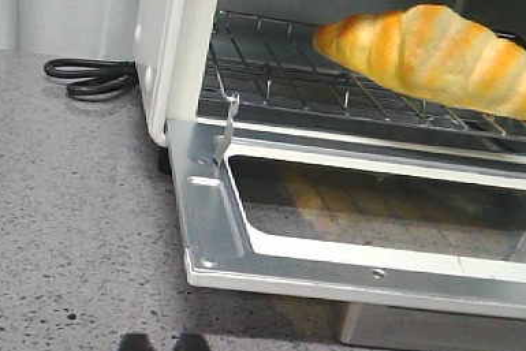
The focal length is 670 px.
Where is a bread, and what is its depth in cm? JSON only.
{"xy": [428, 53], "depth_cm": 38.9}
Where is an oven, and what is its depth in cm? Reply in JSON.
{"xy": [446, 219], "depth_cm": 43.5}
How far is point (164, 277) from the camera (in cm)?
32.6
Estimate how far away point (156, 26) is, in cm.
43.0
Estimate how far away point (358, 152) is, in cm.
41.0
